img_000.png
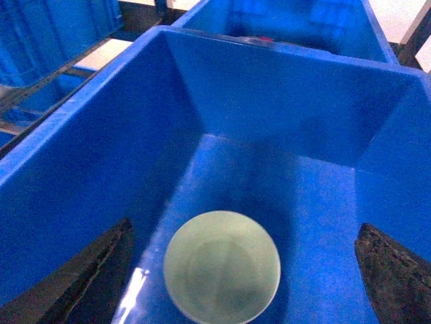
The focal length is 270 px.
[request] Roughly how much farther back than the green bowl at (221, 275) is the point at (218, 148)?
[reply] 6 inches
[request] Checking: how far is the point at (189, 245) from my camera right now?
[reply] 12 inches
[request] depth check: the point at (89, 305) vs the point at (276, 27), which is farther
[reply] The point at (276, 27)
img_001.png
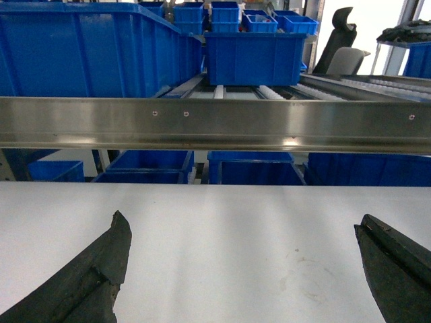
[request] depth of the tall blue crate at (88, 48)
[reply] 18 inches
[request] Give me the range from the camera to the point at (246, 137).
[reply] 21 inches
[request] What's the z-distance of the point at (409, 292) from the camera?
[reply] 3 inches
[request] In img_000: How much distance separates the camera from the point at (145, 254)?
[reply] 13 inches
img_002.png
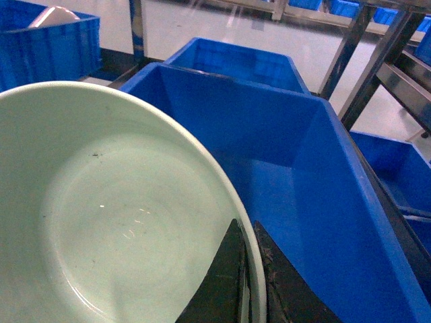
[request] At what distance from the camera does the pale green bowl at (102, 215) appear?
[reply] 5 inches
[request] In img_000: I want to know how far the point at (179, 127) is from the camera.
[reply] 19 inches
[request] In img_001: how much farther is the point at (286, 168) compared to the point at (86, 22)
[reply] 31 inches
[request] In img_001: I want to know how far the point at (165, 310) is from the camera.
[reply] 13 inches
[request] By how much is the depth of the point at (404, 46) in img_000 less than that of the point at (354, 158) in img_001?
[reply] 8 inches
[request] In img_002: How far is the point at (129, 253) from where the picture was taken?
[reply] 5 inches
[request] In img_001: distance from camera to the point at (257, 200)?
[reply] 21 inches
